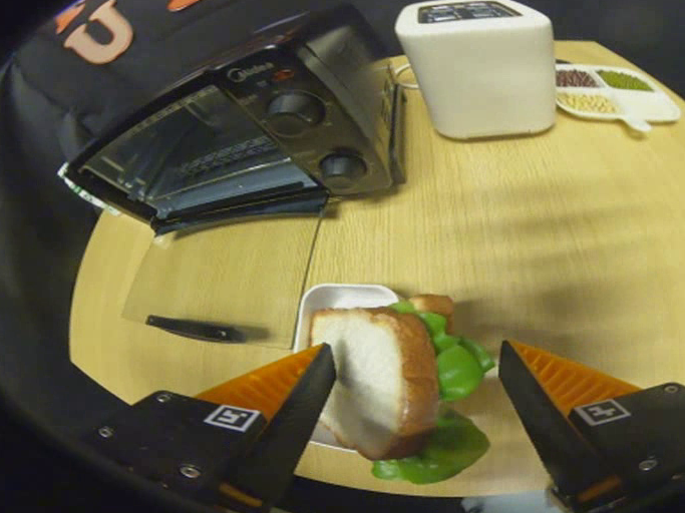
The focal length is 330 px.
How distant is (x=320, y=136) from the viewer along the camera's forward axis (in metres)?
0.21

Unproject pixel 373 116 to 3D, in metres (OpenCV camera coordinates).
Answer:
(0.019, -0.119, 0.224)

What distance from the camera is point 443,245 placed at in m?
0.24

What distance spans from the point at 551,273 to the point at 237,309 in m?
0.28

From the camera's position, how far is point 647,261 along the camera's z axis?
0.523ft

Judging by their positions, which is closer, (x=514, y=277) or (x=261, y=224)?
(x=514, y=277)

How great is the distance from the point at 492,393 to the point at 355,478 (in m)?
0.13

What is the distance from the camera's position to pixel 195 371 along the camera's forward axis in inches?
12.11

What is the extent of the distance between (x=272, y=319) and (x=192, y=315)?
0.416 ft

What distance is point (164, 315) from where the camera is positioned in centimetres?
37.4

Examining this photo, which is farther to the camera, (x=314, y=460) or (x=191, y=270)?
(x=191, y=270)

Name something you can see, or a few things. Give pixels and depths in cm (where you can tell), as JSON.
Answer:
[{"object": "small white square dish", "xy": [336, 302]}, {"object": "black toaster oven", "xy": [246, 136]}, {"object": "round light-wood table", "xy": [586, 265], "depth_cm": 18.3}, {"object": "dark handle", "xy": [197, 329], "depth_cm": 29.1}]

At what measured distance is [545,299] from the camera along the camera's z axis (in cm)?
18.8

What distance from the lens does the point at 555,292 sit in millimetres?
187

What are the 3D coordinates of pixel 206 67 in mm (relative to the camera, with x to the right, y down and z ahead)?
(-92, -127, 157)

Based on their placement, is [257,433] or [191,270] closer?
[257,433]

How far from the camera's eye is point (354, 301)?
0.24 metres

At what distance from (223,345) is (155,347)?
0.14m
